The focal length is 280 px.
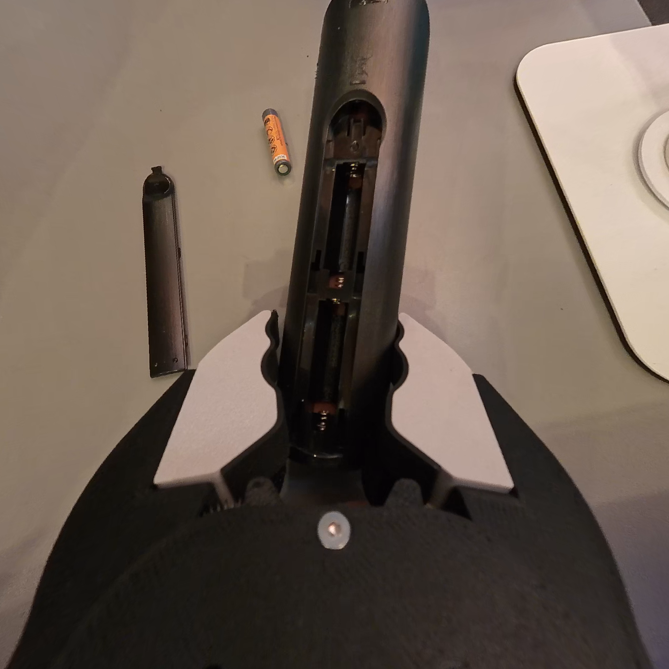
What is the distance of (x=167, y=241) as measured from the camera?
0.166 m

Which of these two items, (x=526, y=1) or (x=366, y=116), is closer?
(x=366, y=116)

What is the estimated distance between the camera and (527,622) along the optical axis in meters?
0.040

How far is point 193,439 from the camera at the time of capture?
0.068 metres

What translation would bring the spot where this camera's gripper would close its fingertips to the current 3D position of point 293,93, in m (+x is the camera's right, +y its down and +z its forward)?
(-0.028, -0.157, 0.048)

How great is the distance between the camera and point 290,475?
5.36 inches

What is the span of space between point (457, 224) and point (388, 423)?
138 mm

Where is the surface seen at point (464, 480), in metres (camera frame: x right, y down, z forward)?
(0.028, 0.032, 0.061)

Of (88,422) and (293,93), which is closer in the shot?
(88,422)

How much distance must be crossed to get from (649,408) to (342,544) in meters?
0.172

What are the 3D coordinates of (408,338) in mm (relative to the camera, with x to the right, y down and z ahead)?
(28, 2, 108)

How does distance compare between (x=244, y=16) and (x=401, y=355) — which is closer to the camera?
(x=401, y=355)

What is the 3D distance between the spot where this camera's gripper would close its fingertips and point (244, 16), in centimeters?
25.1

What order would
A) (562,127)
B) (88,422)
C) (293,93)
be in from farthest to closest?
(293,93), (562,127), (88,422)

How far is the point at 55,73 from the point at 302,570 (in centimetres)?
34.5

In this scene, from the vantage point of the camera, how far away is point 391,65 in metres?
0.097

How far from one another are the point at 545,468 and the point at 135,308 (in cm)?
19.3

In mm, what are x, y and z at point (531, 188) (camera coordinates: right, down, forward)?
(117, -87, 167)

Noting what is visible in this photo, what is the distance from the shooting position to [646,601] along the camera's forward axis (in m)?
0.117

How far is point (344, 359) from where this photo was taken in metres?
0.100

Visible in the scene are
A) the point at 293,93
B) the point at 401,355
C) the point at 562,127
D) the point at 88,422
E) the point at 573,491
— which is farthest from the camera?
the point at 293,93

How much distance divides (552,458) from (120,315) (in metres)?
0.200

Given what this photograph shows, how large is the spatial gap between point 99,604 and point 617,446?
19.1cm

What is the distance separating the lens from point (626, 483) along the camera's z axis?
5.03 inches

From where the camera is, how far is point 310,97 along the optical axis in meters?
0.191

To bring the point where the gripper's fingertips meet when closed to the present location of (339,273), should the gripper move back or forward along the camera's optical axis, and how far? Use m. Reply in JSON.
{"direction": "back", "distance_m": 0.042}

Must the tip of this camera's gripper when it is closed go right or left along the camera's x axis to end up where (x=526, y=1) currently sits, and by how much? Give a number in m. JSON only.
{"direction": "right", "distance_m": 0.139}
